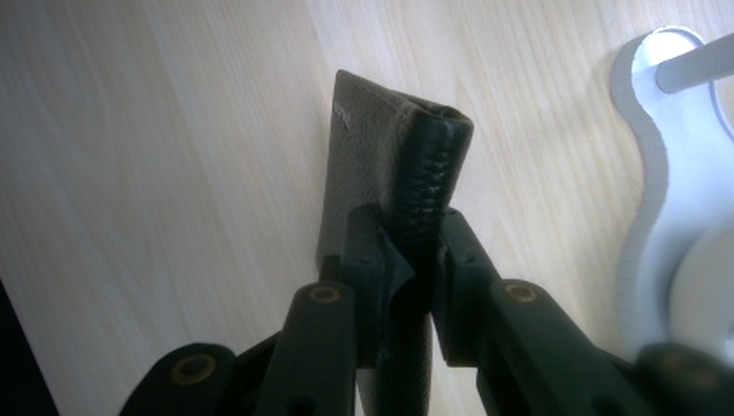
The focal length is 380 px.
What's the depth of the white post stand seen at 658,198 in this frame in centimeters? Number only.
22.5
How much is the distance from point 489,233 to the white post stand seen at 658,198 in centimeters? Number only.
10.6
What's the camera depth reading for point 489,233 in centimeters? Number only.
22.2
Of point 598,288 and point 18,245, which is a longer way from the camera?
point 598,288
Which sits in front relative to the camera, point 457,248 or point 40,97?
point 457,248
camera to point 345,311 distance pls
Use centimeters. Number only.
6.5
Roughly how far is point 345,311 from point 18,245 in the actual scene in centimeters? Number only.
20.8
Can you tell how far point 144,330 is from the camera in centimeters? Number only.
19.6
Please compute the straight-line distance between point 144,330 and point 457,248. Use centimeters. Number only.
18.8
